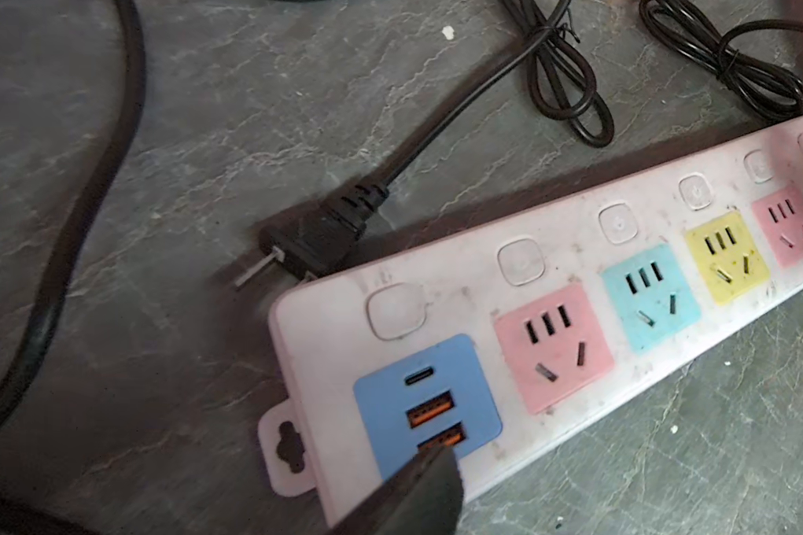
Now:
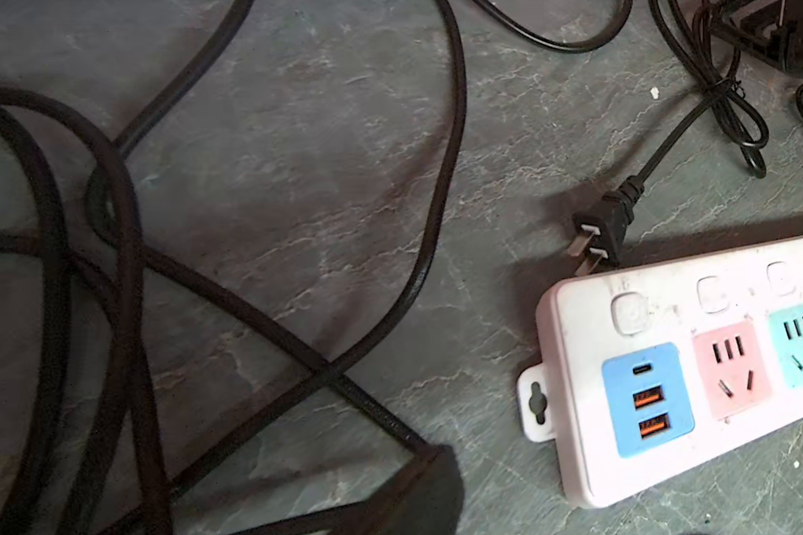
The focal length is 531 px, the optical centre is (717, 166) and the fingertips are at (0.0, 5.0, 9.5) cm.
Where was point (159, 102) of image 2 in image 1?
out of view
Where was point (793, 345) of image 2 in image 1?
[640, 299]
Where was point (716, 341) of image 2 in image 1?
[529, 318]
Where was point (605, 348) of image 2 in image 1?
[358, 363]
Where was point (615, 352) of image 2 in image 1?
[375, 364]
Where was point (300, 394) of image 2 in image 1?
out of view
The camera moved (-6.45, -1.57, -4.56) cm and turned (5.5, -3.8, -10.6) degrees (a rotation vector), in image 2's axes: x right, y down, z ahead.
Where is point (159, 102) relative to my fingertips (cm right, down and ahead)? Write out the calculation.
In image 1: out of view, so can't triangulate
Depth by eye: about 18.0 cm
Right of the camera: about -19.0 cm
Down from the camera: about -2.0 cm
From the fingertips = (right, down, depth) - fingertips = (-19.0, -2.0, 18.0) - (0.0, 5.0, 9.5) = (-19.0, -7.0, 8.5) cm
Between the fingers? no
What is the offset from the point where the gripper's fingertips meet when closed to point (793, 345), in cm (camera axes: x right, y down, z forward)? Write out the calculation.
In image 1: (640, 299)
Lens distortion: small
With the camera's turn undone = (640, 299) rotated by (-5.5, 3.8, 10.6) degrees = (646, 339)
Disparity in x = 646 - 793 = -147 px
Pixels from centre = 646 - 717 = -71 px
Depth = (focal length * move right - pixels from centre * move ahead) / disparity = (531 * (-6.45) - (-71) * (-4.56)) / (-147) = (-3424.95 - 323.76) / (-147) = -3748.71 / (-147) = 25.5 cm
Right of the camera: about 3.6 cm
Down from the camera: about 8.0 cm
From the fingertips = (right, down, depth) - fingertips = (3.6, 8.0, 25.5) - (0.0, 5.0, 9.5) = (3.6, 3.0, 16.0) cm
Between the fingers? no
